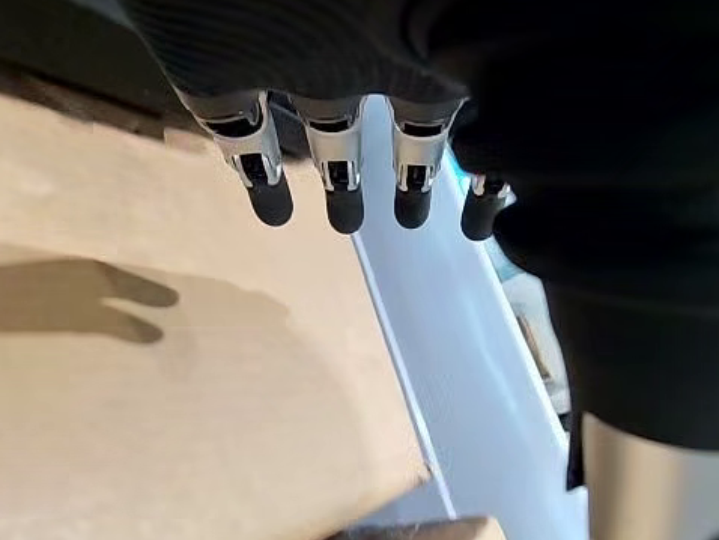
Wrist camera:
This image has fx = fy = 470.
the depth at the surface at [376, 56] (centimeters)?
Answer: 8.1 centimeters
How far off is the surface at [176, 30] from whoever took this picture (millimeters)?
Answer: 83 millimeters
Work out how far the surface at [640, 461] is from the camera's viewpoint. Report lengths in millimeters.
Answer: 62 millimeters
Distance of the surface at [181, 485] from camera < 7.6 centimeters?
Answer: no
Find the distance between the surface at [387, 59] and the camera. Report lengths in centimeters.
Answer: 8.1 centimeters
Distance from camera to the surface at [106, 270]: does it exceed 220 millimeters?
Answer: no
